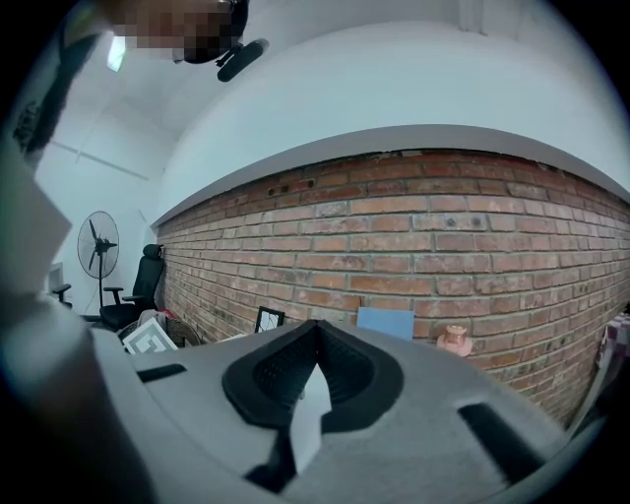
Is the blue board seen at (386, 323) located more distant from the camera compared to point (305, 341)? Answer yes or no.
yes
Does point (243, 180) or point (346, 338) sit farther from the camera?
point (243, 180)
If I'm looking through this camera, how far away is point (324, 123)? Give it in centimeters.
37.7
